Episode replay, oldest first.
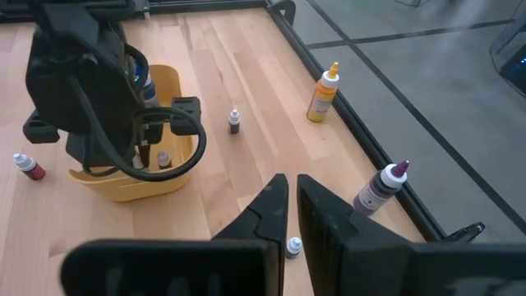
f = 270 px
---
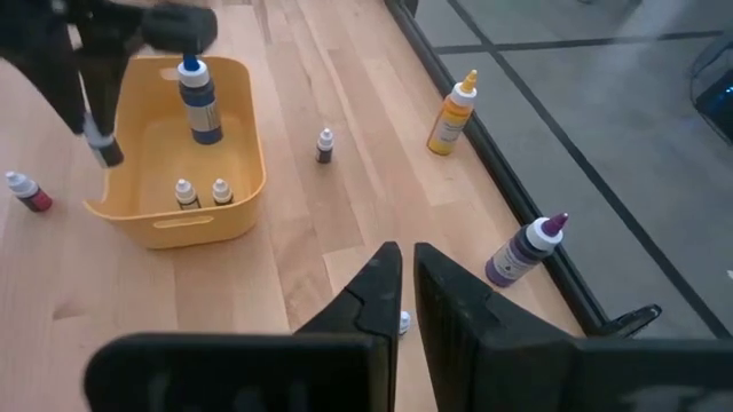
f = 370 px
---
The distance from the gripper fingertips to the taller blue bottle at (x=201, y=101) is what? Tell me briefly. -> About 35.5 centimetres straight-line.
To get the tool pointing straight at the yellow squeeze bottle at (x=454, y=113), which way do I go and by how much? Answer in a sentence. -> Slide 9.6 centimetres right and 0.2 centimetres up.
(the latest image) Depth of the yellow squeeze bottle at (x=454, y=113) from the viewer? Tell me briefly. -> 44.1 centimetres from the camera.
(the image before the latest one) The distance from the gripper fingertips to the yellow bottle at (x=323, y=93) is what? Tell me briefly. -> approx 36.9 centimetres
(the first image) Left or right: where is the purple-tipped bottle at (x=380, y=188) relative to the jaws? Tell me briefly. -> Right, that's it.
